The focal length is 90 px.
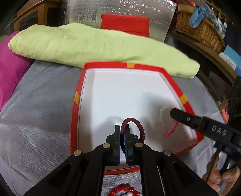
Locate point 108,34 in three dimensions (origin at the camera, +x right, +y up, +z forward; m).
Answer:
(-0.049, 0.272, 0.289)

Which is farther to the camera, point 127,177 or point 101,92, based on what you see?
point 101,92

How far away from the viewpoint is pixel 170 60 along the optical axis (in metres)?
0.313

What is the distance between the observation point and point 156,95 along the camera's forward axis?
0.751 ft

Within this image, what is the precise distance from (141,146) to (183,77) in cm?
43.5

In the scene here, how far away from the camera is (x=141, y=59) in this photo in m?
0.292

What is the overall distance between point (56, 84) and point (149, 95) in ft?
0.818

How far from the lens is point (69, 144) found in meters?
0.128

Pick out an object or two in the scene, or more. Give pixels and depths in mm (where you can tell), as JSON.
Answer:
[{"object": "grey cloth", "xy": [37, 105]}, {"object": "green cushion", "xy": [90, 43], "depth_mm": 224}, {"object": "dark red bangle", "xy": [139, 128]}, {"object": "red box", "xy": [168, 76], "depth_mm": 272}]

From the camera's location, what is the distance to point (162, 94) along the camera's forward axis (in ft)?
0.783

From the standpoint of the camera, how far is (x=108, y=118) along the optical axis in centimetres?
16.7

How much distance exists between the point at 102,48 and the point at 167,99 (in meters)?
0.239

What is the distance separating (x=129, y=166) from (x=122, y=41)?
0.351 meters

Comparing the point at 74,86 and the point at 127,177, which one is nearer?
the point at 127,177

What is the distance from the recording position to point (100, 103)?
0.187 metres

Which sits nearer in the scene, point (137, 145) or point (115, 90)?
point (137, 145)

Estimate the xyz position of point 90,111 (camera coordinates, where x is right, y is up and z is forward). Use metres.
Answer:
(-0.057, -0.016, 0.170)

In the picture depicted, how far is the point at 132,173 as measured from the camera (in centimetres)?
11.5
